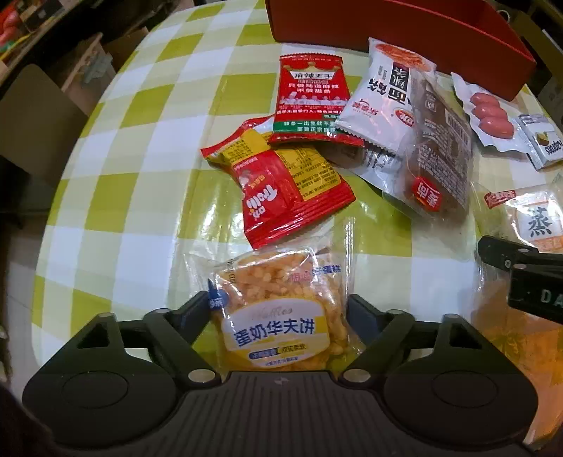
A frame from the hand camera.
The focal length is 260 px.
(1) How far does the camera sit from the point at 407,263? (in mm)
Solution: Roughly 157 mm
(2) How far does the camera sit from the point at 379,74? (in mm)
Solution: Roughly 160 mm
(3) How far does the camera sit from the point at 418,55? (in mm)
Solution: Roughly 174 mm
(4) How far does the camera sit from the point at 434,38? (in mm)
Solution: Roughly 162 mm
(5) How far does the camera sit from the point at 355,310? (in mm)
Solution: Roughly 123 mm
(6) How far does the camera sit from the point at 115,191? (in mm)
Solution: Roughly 200 mm
(7) Distance of the point at 444,207 from the lens? (in mm)
Solution: Roughly 146 mm
(8) Distance, the point at 115,191 to the point at 355,310? (in mm)
Solution: Roughly 216 mm
